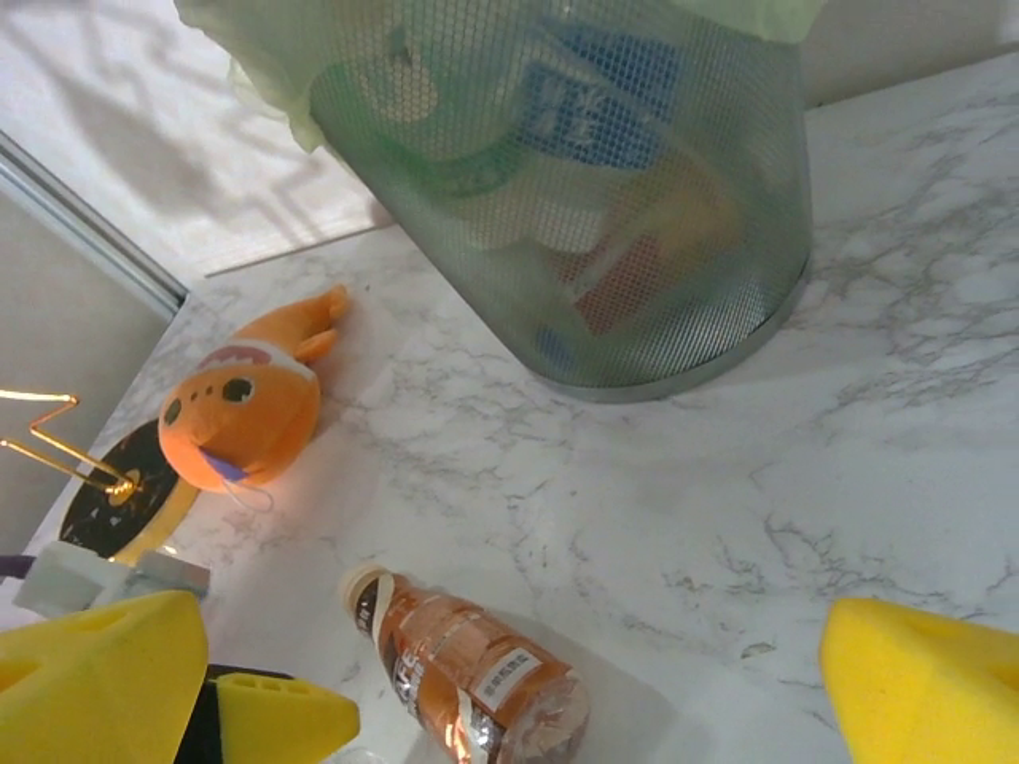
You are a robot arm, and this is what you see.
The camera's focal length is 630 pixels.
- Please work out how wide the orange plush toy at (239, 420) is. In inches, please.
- Probably around 4 in.
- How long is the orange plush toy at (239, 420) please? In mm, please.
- I'd guess 176 mm.
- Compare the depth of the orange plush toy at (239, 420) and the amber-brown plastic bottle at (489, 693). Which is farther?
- The orange plush toy sits farther back.
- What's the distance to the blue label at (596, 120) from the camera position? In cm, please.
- It's 23 cm away.
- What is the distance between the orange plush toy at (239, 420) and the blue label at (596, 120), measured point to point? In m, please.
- Around 0.32 m, point to point.
